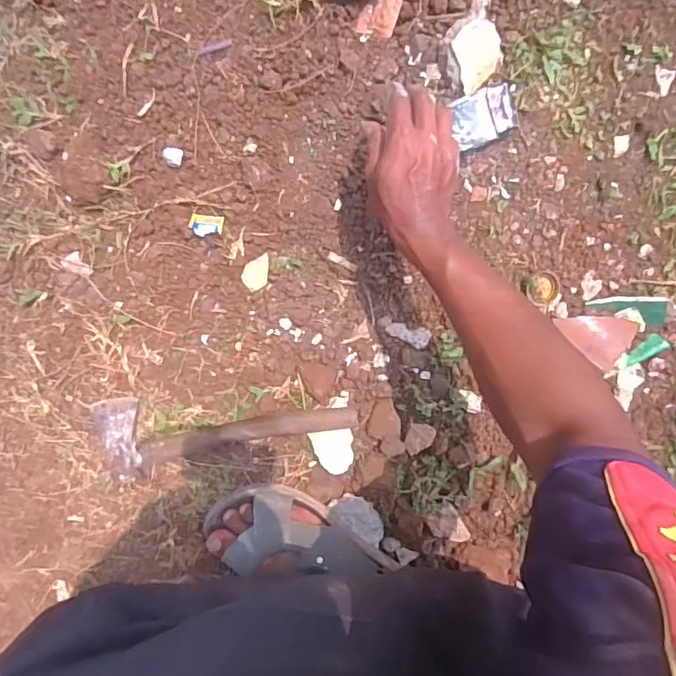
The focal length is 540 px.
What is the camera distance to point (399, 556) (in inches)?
24.66

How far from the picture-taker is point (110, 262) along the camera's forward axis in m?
0.611

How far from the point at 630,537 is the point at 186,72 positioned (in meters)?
0.593

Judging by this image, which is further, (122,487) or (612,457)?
(122,487)

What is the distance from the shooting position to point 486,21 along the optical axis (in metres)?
0.568

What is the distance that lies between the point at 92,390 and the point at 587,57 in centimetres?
67.4

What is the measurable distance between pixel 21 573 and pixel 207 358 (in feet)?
1.066

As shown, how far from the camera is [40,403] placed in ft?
1.984

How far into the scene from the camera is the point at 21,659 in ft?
0.873

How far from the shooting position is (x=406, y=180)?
1.547 ft

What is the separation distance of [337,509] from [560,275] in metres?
0.375

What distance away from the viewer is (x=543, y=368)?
38.7 centimetres

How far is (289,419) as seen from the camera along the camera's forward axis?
59.8 centimetres

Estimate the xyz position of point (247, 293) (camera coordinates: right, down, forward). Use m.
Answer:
(-0.102, -0.050, 0.611)

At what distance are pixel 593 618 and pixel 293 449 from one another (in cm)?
45.3

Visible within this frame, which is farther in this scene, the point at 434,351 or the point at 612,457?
the point at 434,351

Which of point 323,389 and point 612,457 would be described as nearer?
point 612,457

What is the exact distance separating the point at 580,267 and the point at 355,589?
44.3 centimetres

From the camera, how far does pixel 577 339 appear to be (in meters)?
0.625

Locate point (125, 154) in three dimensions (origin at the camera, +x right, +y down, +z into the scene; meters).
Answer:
(-0.233, -0.201, 0.594)

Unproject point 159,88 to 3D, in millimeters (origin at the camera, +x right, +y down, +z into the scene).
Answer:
(-194, -271, 588)
